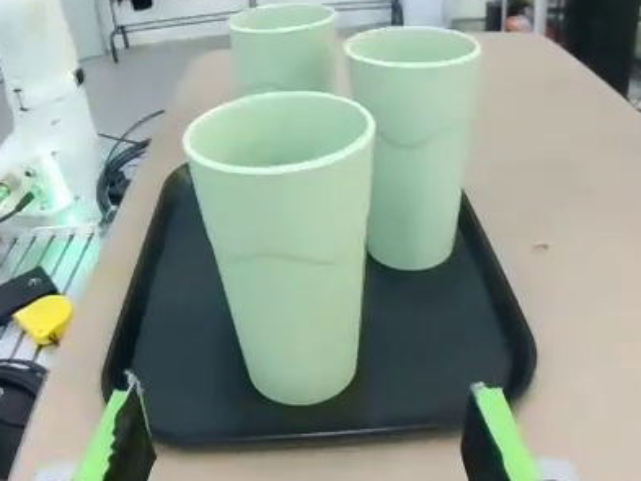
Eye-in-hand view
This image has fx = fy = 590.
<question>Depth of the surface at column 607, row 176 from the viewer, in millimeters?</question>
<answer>526 mm</answer>
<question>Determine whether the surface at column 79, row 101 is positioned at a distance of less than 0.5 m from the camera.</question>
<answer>No</answer>
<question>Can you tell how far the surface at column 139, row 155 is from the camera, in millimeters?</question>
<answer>864 mm</answer>
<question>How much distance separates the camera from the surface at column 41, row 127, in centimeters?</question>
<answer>73.4 cm</answer>
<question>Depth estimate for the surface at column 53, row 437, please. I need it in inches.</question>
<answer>12.4 in</answer>
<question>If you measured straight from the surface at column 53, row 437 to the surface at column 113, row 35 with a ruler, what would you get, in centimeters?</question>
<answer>402.5 cm</answer>
